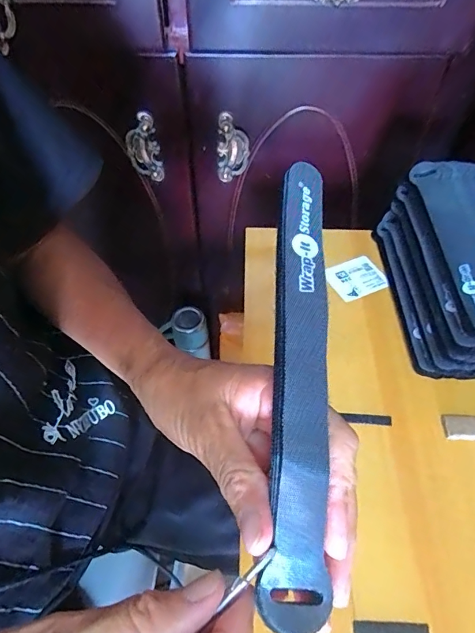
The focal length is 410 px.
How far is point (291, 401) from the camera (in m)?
0.169
